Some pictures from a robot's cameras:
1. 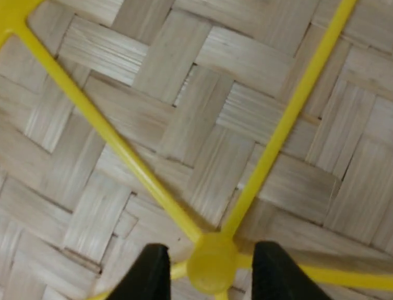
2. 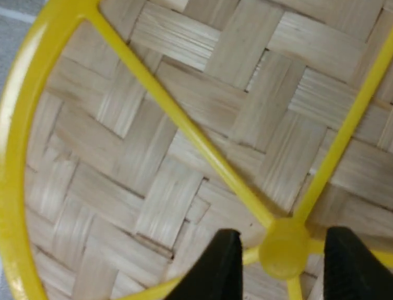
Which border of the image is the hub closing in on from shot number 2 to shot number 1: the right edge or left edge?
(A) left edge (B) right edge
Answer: (A) left edge
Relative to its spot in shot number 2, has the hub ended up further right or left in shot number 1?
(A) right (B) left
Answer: (B) left
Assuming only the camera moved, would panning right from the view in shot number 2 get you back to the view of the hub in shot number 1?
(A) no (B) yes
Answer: (B) yes
